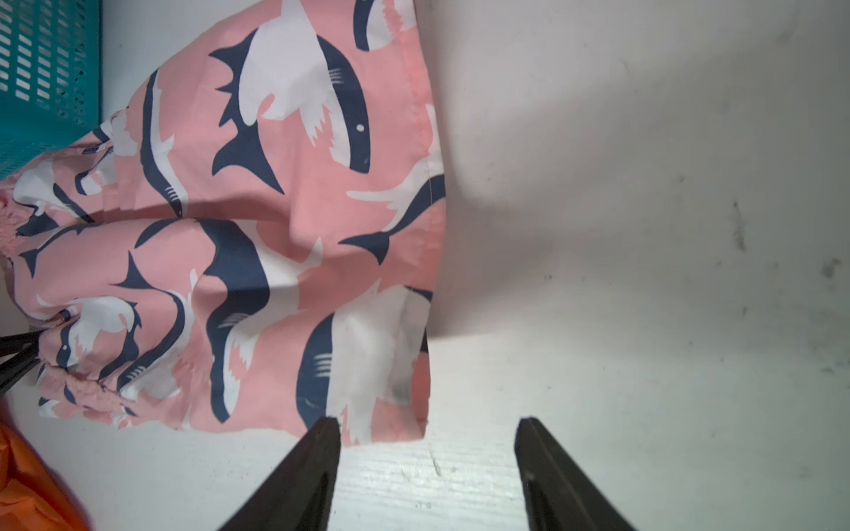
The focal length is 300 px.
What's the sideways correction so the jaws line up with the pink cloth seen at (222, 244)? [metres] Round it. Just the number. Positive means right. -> -0.13
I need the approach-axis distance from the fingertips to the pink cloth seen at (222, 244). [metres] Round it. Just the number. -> 0.11
